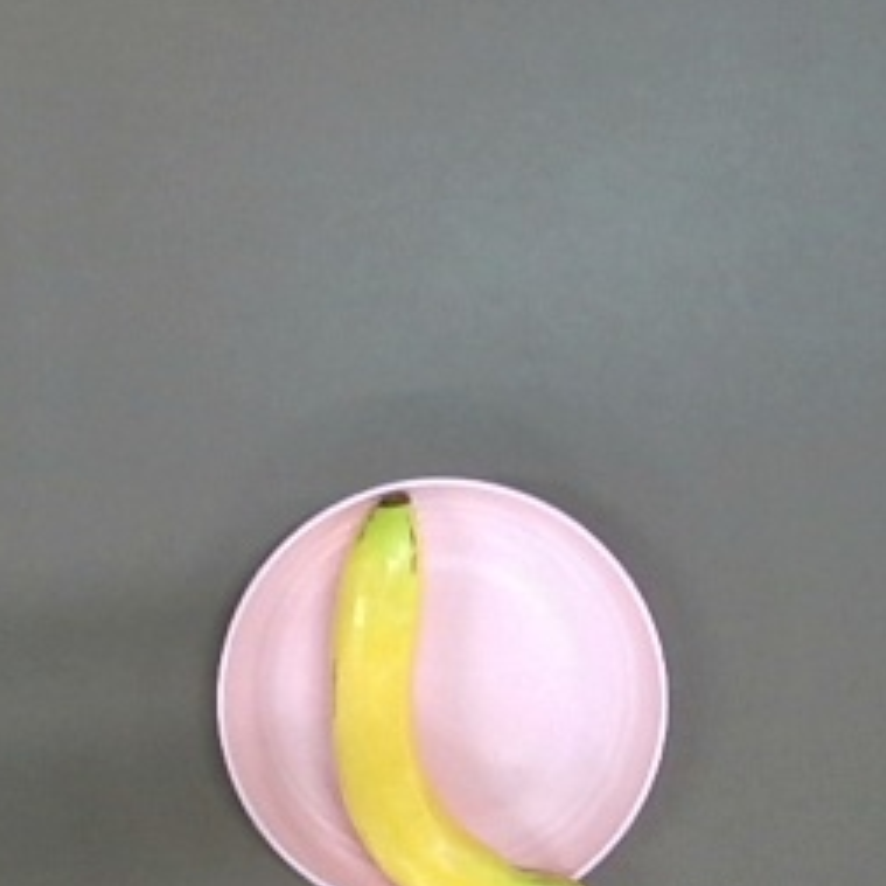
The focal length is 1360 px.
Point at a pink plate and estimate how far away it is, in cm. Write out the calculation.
Position in the image: (544, 660)
Edge pixels: (234, 776), (648, 615)
Span in pixels = √((648 - 234)² + (776 - 615)²) = 444 px
Real span ≈ 19.6 cm
Depth = focal length × real span / span in pixels = 1360 × 19.6 / 444 = 60.0 cm
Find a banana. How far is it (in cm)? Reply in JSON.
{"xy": [428, 852], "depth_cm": 58.5}
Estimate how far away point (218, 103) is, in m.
0.611
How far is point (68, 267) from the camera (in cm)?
61.6
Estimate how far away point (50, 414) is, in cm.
61.9
